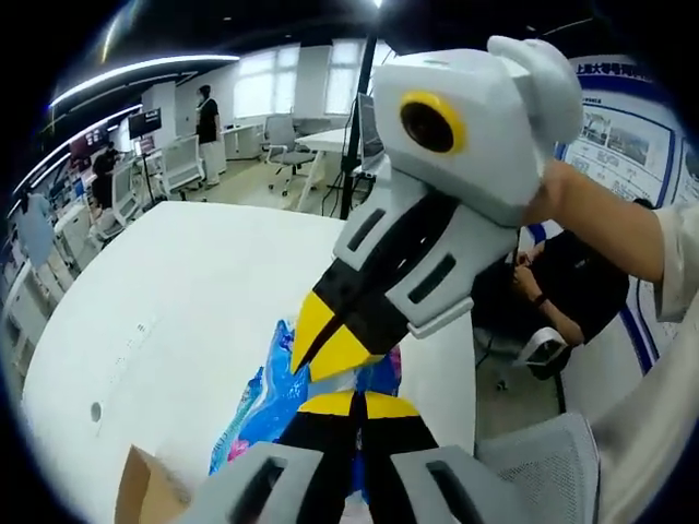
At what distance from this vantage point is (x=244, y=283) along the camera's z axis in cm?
40.6

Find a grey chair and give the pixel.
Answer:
[546, 464]

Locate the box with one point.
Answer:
[140, 497]

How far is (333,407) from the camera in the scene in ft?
0.288

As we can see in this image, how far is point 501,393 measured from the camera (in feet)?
3.367

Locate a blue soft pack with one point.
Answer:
[265,395]

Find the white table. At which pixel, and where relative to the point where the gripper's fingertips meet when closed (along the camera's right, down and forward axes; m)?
(186, 284), offset (-0.362, -0.051, 0.258)

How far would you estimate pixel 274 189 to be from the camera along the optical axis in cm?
257.5

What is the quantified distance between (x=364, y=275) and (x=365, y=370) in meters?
0.052

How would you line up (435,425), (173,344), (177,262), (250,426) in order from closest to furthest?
(250,426)
(435,425)
(173,344)
(177,262)

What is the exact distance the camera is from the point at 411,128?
6.7 cm

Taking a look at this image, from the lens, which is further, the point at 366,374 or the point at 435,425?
the point at 435,425

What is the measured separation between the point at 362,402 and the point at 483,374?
4.310 ft

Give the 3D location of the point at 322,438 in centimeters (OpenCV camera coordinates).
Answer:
(-1.3, 5.3, 6.6)

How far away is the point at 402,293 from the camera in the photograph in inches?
3.89

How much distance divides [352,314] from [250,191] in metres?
3.020

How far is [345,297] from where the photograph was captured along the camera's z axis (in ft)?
0.362

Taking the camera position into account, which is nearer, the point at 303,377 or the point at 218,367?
the point at 303,377

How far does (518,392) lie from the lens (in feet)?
3.371

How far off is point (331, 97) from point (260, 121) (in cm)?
141.6

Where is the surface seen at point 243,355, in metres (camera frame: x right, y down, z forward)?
(-0.175, 0.106, 0.302)
